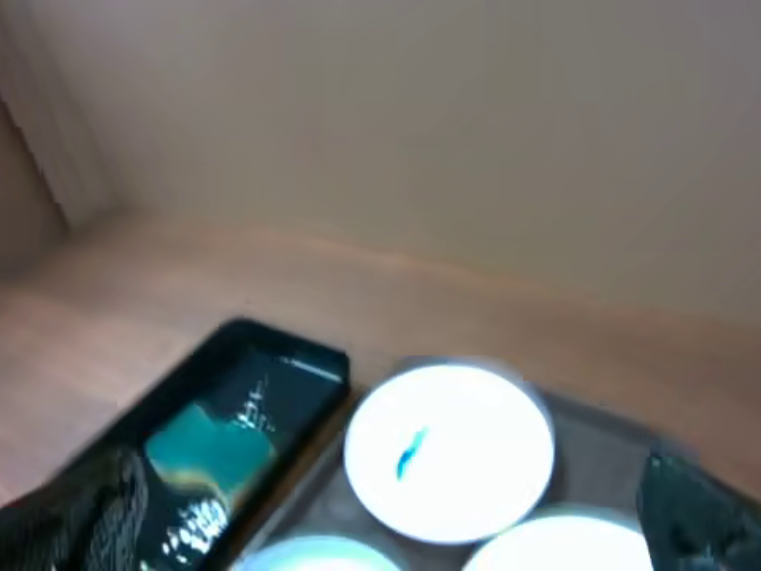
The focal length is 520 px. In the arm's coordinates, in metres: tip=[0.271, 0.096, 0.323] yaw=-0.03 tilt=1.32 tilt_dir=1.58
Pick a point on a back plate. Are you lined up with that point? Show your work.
Back plate: pixel (447, 449)
Going straight down, the gripper lands: below the picture
Offset right in the picture ≈ 0.009 m
Offset up in the picture ≈ 0.222 m
Picture right, in the arm's axes = (cos(yaw), sin(yaw)) = (cos(-0.03), sin(-0.03)) = (1.000, -0.030)
Picture up, in the arm's axes = (-sin(yaw), cos(yaw)) = (0.030, 1.000)
Move = offset right · picture right + offset up · picture up = 0.009 · (1.000, -0.030) + 0.222 · (0.030, 1.000) = (0.016, 0.222) m
Target = tip + move = (0.271, 0.096) + (0.016, 0.222) = (0.287, 0.318) m
Length of the move = √(0.016² + 0.222²) = 0.223 m
Lined up (within 0.02 m)? 0.223 ≥ 0.02, so no
